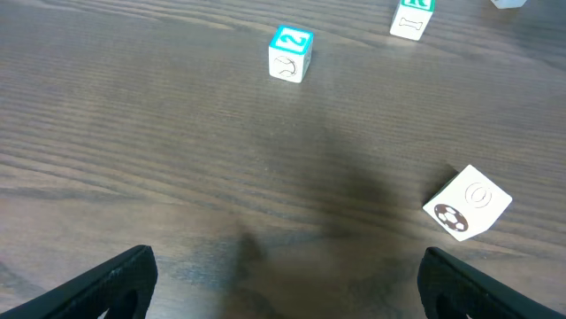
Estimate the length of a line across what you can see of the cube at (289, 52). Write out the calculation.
Physical size ≈ 4.1 cm
Opposite edges: (283, 79), (295, 28)
Apparent size = √((295 - 283)² + (79 - 28)²) = 52 px
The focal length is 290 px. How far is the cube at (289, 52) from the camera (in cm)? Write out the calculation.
Depth = focal length × physical size / apparent size = 290 × 4.1 / 52 = 22.9 cm
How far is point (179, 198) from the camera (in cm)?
19.3
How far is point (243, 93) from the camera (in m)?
0.24
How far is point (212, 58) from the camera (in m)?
0.26
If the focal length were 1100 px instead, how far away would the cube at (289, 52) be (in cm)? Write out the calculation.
Depth = focal length × physical size / apparent size = 1100 × 4.1 / 52 = 86.7 cm
